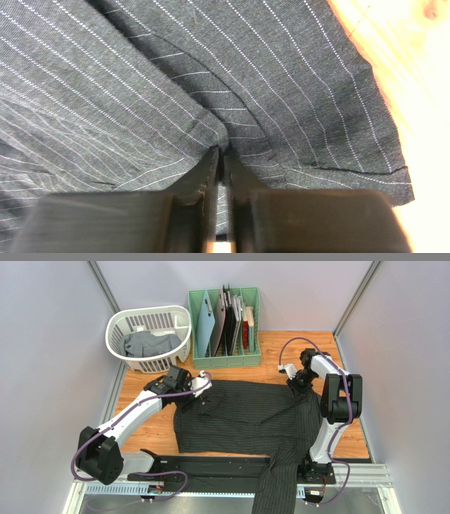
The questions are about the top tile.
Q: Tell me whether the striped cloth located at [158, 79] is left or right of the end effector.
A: left
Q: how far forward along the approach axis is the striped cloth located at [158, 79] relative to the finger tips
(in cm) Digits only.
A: 1.6
